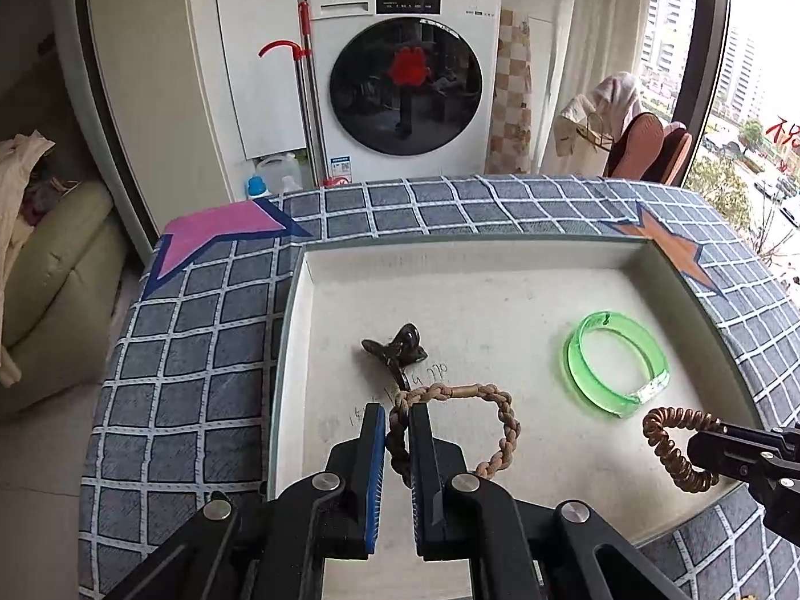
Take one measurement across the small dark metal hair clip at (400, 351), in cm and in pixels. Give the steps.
Actual span ≈ 2.5 cm
Edge pixels: (384, 366), (419, 335)
Span in the image = √((419 − 384)² + (366 − 335)²) = 47 px
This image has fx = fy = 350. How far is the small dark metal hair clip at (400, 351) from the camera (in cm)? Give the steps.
Depth = focal length × actual span / span in the image = 350 × 2.5 / 47 = 18.6 cm
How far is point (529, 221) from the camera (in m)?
0.305
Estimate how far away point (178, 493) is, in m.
0.154
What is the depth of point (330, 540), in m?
0.063
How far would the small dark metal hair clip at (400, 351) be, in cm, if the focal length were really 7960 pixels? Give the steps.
Depth = focal length × actual span / span in the image = 7960 × 2.5 / 47 = 423.4 cm
